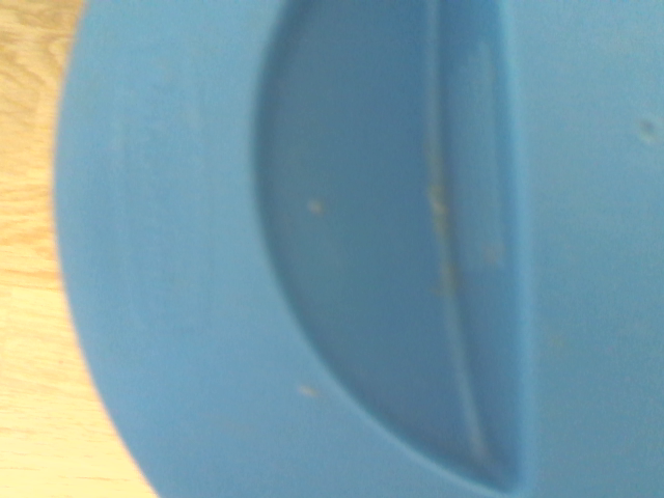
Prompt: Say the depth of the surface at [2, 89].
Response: Around 31.5 cm

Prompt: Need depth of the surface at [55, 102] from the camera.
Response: Around 31.5 cm

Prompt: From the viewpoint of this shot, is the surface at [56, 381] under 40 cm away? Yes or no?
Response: Yes

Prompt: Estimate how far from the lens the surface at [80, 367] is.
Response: Around 31.0 cm

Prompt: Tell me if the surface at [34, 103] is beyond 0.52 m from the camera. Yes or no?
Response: No

